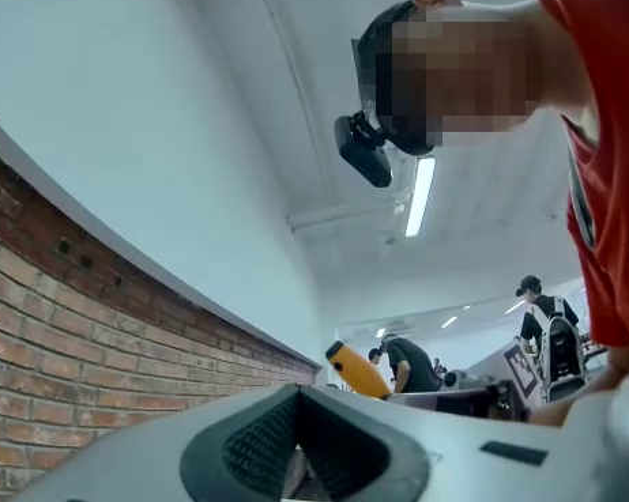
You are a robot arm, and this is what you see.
Point (336, 287) lies at roughly 3.72 m from the camera.
As far as I can tell, point (230, 301) is 0.88 m from the camera.
Checking point (351, 282) against point (279, 196), the one with less depth is point (279, 196).
Point (313, 94) sits 1.77 m from the camera.
